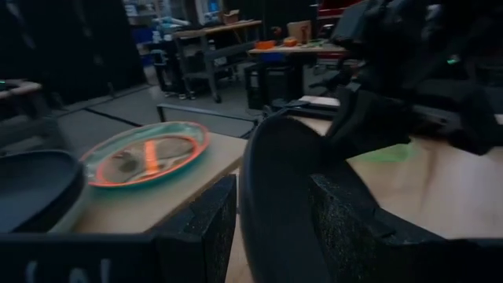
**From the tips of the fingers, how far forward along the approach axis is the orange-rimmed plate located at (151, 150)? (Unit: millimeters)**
211 millimeters.

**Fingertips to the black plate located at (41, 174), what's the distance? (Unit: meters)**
0.255 meters.

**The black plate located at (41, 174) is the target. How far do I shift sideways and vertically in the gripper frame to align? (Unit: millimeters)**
Left 216 millimeters / down 56 millimeters.

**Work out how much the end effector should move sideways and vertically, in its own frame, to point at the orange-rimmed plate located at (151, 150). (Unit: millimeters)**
Left 144 millimeters / down 65 millimeters.

